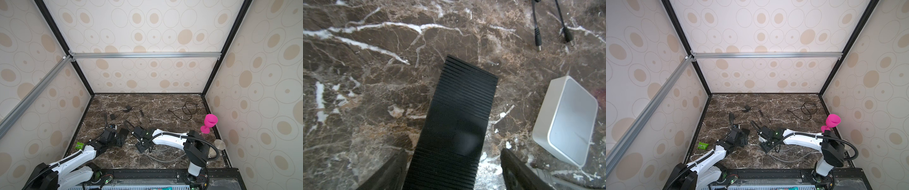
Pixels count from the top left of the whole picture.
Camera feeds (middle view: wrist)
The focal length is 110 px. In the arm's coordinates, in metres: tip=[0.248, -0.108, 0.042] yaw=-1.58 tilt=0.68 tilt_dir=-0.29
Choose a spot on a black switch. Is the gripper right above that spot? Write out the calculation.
Black switch: pixel (463, 98)
Where the gripper would land: (449, 152)
Error right in the picture ≈ 0.016 m
Error up in the picture ≈ 0.050 m
Picture right, in the arm's axes = (cos(yaw), sin(yaw)) = (cos(-1.58), sin(-1.58)) = (-0.009, -1.000)
Picture up, in the arm's axes = (-sin(yaw), cos(yaw)) = (1.000, -0.009)
Move = error right * picture right + error up * picture up = 0.016 * (-0.009, -1.000) + 0.050 * (1.000, -0.009) = (0.050, -0.016) m
New position = tip + move = (0.248, -0.108) + (0.050, -0.016) = (0.298, -0.124) m
Distance to move = sqrt(0.050^2 + (-0.016)^2) = 0.052 m
Lined up (within 0.02 m)? 0.052 >= 0.02, so no
